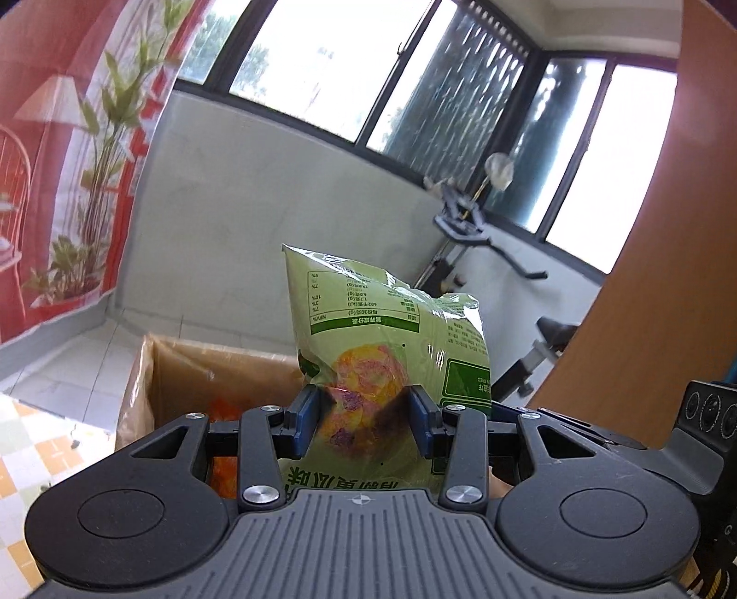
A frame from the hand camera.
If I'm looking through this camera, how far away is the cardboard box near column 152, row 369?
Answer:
Approx. 0.8 feet.
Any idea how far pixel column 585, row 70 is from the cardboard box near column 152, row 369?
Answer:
Approx. 7.3 feet.
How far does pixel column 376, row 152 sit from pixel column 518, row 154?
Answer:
Approx. 2.7 feet.
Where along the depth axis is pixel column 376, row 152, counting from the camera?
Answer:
Approx. 5.0 feet.
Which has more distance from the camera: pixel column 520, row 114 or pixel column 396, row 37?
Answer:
Pixel column 520, row 114.
